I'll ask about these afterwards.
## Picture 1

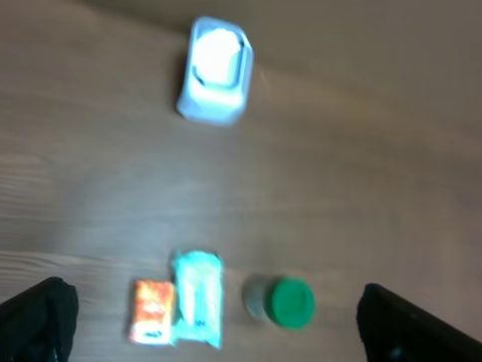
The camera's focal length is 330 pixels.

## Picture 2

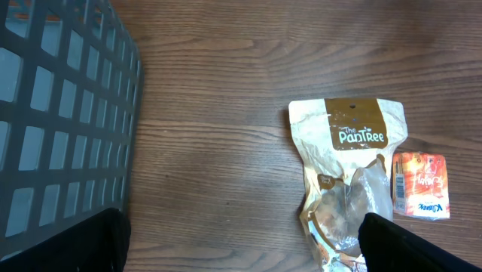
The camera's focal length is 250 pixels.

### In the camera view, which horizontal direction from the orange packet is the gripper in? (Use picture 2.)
left

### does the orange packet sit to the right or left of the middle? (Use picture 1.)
left

